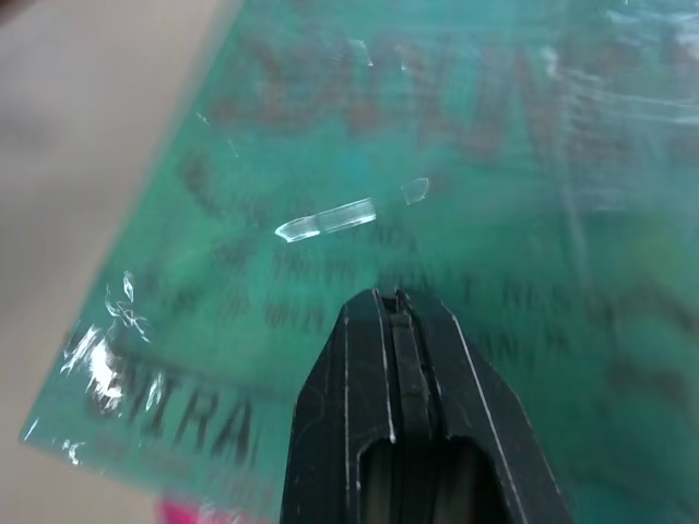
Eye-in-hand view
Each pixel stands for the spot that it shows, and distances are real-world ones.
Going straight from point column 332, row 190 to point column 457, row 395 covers 7.3 cm.
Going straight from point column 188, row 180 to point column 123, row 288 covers 3.8 cm.
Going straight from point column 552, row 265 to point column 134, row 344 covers 10.7 cm.
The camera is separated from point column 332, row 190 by 12.1 cm.
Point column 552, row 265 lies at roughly 10.0 cm from the camera.
